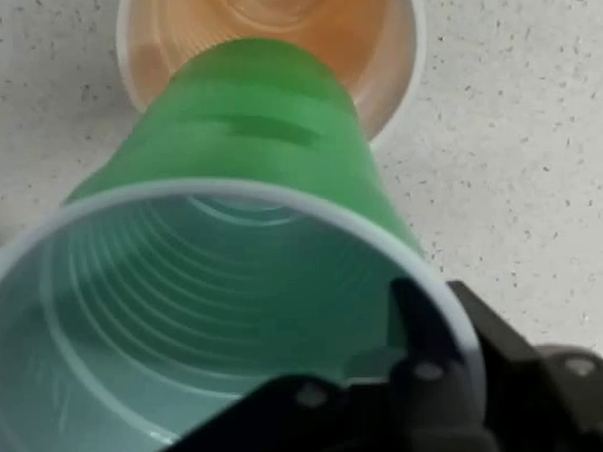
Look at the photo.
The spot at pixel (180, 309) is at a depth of 21.2 cm.
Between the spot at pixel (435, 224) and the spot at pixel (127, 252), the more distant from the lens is the spot at pixel (435, 224).
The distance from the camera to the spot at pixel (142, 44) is 25.8 cm.
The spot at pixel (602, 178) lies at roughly 40.4 cm from the camera.
